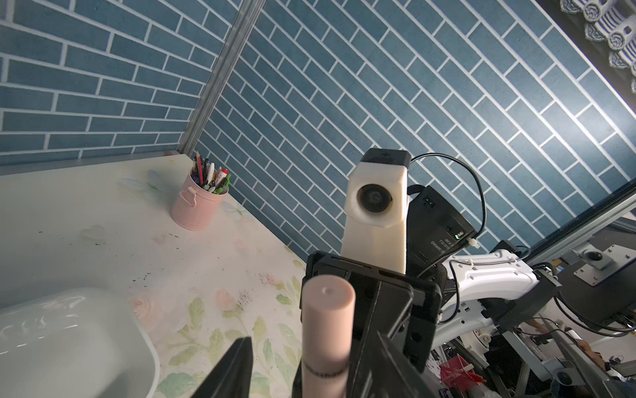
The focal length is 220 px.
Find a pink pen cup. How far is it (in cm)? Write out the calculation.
Pixel: (197, 203)
Edge pixels: (185, 228), (204, 189)
Size in pixels = √((204 - 185)² + (228 - 189)²) = 43 px
Real size ≈ 10.5 cm
Distance = focal length · real size / size in pixels = 220 · 10.5 / 43 = 53.7 cm
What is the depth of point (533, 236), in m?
0.621
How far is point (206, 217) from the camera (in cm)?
53.7
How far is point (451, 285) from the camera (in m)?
0.285
